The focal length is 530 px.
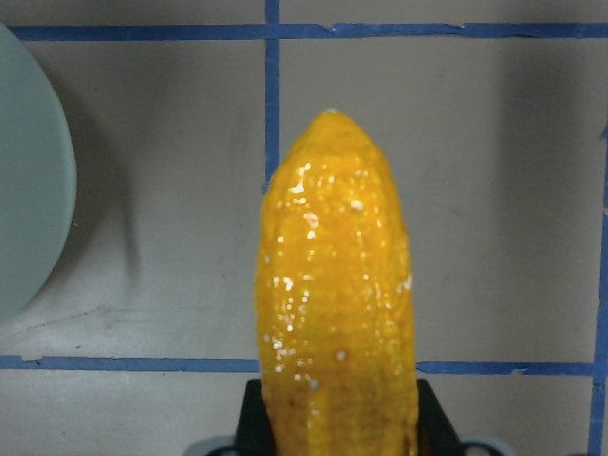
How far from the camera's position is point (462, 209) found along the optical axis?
37.2cm

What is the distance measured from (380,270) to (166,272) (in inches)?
11.06

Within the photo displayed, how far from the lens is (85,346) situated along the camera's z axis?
39.2 cm

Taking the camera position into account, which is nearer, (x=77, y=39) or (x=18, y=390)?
(x=77, y=39)

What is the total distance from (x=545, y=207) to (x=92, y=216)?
0.322 m

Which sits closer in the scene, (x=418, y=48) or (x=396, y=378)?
(x=396, y=378)

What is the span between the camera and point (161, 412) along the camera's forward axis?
1.304 feet

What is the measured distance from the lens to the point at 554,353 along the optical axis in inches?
15.16

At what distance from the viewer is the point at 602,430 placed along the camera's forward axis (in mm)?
392

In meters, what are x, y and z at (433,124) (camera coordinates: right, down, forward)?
(0.090, -0.072, 0.364)

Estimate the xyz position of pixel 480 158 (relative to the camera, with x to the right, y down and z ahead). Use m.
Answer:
(0.123, -0.048, 0.366)

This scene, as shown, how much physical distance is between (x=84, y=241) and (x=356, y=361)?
0.308m

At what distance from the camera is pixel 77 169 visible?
0.374m

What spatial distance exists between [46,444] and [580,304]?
409mm

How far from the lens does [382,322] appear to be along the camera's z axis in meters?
0.129

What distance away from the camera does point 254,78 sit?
0.363 metres

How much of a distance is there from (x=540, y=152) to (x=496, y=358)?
0.150 meters

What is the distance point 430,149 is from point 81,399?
0.315 m

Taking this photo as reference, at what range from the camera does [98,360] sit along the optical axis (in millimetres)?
393

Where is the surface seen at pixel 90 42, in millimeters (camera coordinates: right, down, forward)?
(-148, -128, 362)

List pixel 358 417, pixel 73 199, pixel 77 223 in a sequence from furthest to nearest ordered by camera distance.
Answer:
1. pixel 77 223
2. pixel 73 199
3. pixel 358 417

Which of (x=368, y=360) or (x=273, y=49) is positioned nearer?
(x=368, y=360)

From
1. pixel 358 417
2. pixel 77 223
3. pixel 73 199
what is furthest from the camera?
pixel 77 223
